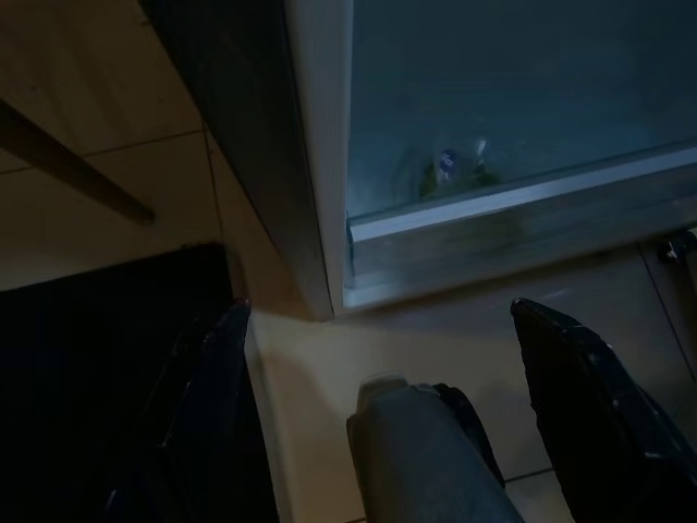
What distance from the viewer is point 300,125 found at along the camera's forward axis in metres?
0.114

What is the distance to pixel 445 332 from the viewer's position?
0.586m

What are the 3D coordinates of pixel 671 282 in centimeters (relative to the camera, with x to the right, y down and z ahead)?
(45.3, 2.9, 60.9)

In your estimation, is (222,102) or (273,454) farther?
(273,454)

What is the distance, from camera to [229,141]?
0.111 m

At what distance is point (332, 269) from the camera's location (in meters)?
0.290

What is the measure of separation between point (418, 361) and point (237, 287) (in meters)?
0.263

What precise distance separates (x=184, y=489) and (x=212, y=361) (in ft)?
0.074

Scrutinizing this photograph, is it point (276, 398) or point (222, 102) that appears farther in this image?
point (276, 398)

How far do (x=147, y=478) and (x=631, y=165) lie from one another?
361mm

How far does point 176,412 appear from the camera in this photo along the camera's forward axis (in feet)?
0.224

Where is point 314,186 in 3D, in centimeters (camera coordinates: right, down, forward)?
(-1.3, -2.6, 15.2)

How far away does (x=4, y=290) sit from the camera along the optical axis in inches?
23.11

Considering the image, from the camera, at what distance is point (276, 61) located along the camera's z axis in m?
0.089

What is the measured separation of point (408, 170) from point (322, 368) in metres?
0.276

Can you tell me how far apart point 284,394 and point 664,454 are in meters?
0.537

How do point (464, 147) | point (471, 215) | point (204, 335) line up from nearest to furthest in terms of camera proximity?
point (204, 335), point (471, 215), point (464, 147)

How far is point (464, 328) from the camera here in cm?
58.8

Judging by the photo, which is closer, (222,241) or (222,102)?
(222,102)

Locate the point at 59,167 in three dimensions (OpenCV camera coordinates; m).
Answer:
(-0.308, -0.100, 0.455)

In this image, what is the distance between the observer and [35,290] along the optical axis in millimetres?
586

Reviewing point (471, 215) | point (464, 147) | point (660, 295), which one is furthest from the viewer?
point (660, 295)
